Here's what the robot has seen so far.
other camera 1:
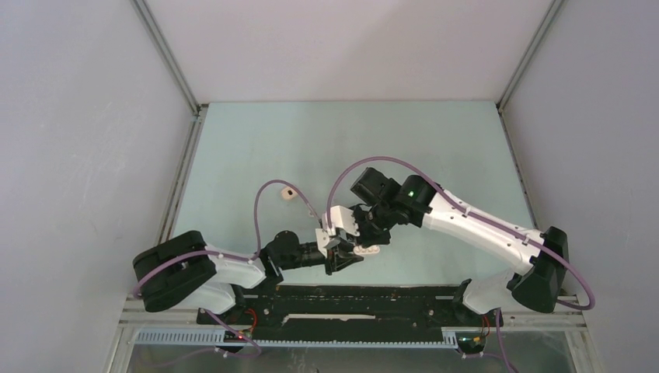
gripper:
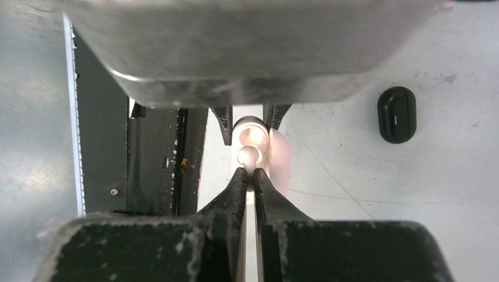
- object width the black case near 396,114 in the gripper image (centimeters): 4.0
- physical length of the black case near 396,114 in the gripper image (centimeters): 6.5
